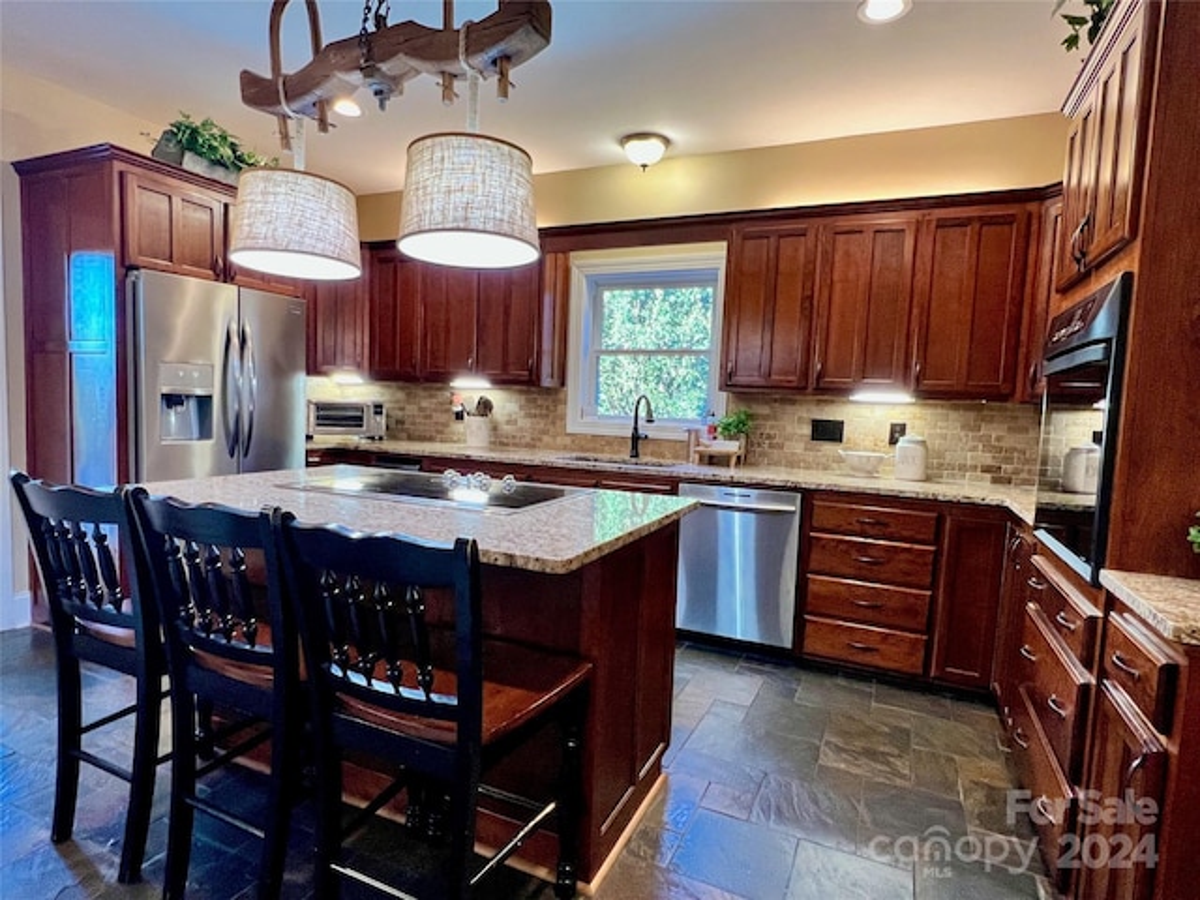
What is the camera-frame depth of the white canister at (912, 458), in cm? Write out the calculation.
Edges: (910, 434), (910, 481)
Physical size across the view ~ 25.0 cm
Size in the image = 481 - 434 = 47 px
Focal length ~ 620 px
Depth = focal length * physical size / size in the image = 620 * 25.0 / 47 = 329.8 cm
